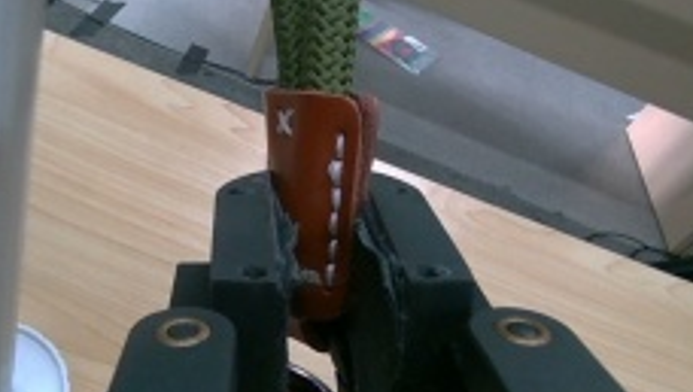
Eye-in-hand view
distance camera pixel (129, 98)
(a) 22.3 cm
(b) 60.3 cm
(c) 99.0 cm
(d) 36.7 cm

(d)

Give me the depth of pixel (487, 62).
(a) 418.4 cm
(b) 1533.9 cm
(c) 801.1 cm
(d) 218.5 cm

(d)

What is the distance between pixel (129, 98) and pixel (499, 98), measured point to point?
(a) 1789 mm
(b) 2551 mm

(a)

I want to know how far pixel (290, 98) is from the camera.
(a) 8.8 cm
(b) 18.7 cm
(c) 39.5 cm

(a)

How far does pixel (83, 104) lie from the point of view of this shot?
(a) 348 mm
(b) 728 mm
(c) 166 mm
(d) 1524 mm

(a)

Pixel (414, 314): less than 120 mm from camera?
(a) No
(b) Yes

(b)

